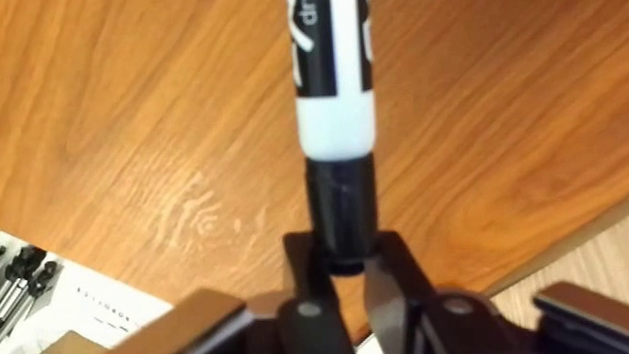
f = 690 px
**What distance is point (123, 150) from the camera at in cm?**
31.8 cm, roughly.

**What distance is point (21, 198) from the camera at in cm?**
34.5 cm, roughly.

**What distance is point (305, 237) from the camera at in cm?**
16.7 cm, roughly.

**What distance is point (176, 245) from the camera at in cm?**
36.1 cm, roughly.

